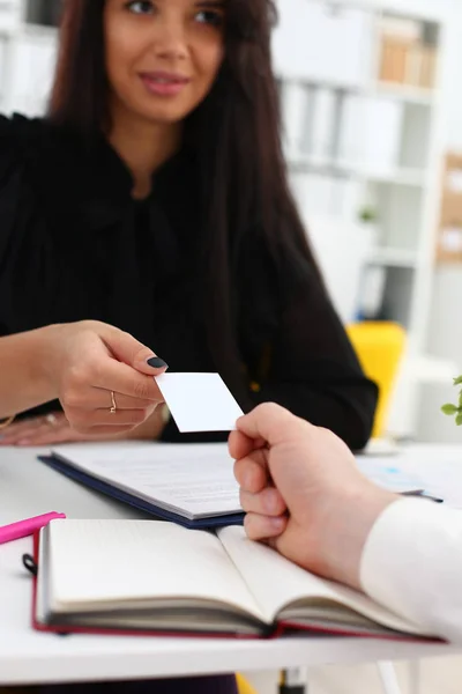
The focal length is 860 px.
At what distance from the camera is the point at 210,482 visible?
2.77 ft

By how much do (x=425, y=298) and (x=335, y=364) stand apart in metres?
3.31

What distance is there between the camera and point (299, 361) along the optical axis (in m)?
1.37

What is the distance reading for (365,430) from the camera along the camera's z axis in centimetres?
125

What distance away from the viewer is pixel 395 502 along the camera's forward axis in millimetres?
556

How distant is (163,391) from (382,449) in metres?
0.68

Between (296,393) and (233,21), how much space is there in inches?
24.0

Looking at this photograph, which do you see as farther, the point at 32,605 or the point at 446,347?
the point at 446,347

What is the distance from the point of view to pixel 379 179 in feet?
14.5

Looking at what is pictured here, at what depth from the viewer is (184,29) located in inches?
53.6

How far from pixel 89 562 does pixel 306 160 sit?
143 inches

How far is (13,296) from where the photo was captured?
1.33 metres

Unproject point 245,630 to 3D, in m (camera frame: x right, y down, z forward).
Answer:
(0.01, 0.17, 0.50)

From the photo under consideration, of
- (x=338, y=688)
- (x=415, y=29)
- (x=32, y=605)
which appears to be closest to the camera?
(x=32, y=605)

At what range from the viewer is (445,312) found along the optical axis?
461 centimetres

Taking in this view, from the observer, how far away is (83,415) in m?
0.79

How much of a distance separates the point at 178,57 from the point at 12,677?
3.55 feet

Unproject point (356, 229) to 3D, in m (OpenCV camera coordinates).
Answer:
(0.47, -0.44, 3.24)

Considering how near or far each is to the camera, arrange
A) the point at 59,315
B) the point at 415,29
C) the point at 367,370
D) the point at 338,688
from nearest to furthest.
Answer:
1. the point at 59,315
2. the point at 338,688
3. the point at 367,370
4. the point at 415,29

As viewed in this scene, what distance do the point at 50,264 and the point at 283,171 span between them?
1.46 ft

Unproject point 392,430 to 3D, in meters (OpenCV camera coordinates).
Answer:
(0.75, 0.39, 4.02)

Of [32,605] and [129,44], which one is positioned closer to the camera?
[32,605]
